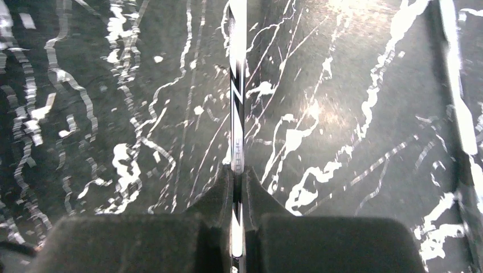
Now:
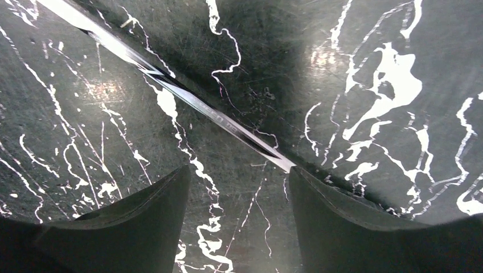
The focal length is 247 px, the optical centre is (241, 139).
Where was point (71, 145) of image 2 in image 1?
[275, 26]
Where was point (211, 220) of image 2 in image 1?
[328, 165]
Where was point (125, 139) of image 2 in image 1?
[332, 42]
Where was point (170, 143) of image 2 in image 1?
[368, 61]
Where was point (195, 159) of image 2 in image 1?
[375, 90]
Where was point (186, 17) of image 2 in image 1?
out of view
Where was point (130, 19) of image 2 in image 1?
out of view
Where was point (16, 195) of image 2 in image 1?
[160, 59]
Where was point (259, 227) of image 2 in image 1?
[366, 191]
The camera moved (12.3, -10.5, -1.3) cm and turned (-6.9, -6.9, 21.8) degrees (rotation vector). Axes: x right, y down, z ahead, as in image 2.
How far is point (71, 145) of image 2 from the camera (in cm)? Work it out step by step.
Same point in image 1: (275, 26)
Lens distortion: small
With the camera's turn undone = (275, 26) rotated by (6.9, 6.9, -21.8) degrees = (254, -24)
Parallax in x = 254 - 71 = 183 px
Pixels from centre = 254 - 241 = 13 px
Depth = (focal length * move right - pixels from centre * move ahead) / parallax = (247 * 12.3 - 13 * (-1.3)) / 183 = (3038.1 - (-16.9)) / 183 = 3055 / 183 = 16.7 cm
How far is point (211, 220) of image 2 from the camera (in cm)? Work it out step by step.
Same point in image 1: (328, 165)
Lens distortion: small
With the camera's turn undone = (328, 165) rotated by (6.9, 6.9, -21.8) degrees = (361, 95)
Parallax in x = 361 - 211 = 150 px
Pixels from centre = 361 - 241 = 120 px
Depth = (focal length * move right - pixels from centre * move ahead) / parallax = (247 * 12.3 - 120 * (-1.3)) / 150 = (3038.1 - (-156)) / 150 = 3194.1 / 150 = 21.3 cm
